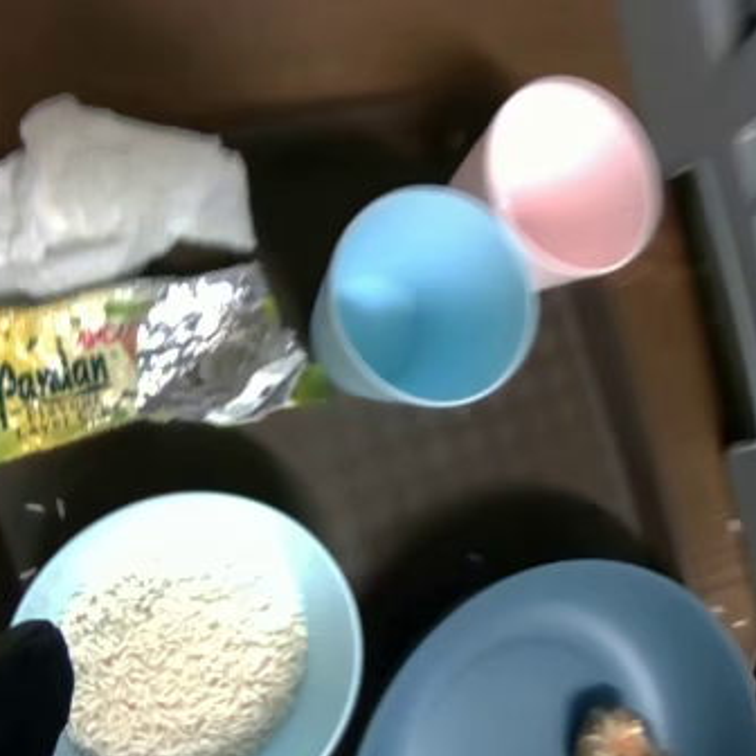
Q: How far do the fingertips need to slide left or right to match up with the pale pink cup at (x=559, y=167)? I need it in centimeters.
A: right: 6
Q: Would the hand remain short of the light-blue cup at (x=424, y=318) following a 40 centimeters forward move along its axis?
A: No.
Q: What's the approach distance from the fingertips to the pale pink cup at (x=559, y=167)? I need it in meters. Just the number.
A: 0.25
